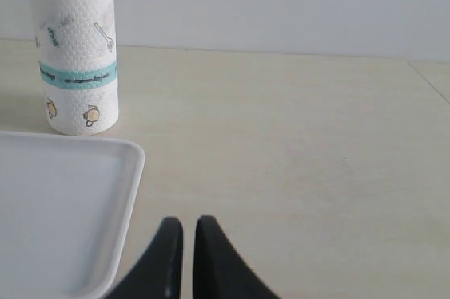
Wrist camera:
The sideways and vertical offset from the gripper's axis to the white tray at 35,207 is 13.8 cm to the left and 10.9 cm down.
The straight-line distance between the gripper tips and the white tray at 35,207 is 27.4 cm.
